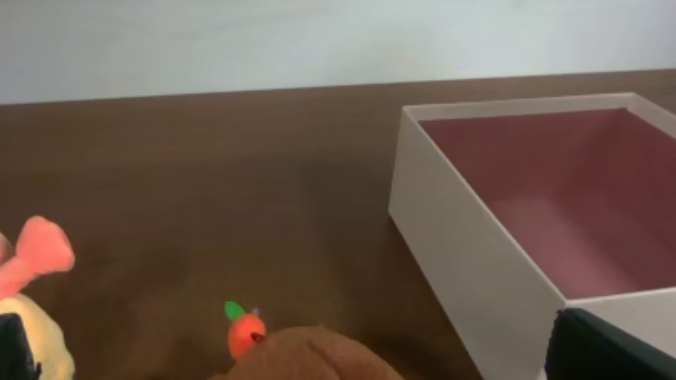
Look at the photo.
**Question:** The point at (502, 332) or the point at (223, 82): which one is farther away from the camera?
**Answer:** the point at (223, 82)

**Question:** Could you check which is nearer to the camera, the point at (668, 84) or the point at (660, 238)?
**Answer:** the point at (660, 238)

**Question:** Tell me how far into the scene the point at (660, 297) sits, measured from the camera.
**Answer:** 24.5 cm

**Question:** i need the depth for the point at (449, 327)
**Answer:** 34.2 cm

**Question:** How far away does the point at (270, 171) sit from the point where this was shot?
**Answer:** 47.9 cm

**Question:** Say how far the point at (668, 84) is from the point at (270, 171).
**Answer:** 55.3 cm

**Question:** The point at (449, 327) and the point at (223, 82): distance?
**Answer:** 39.3 cm

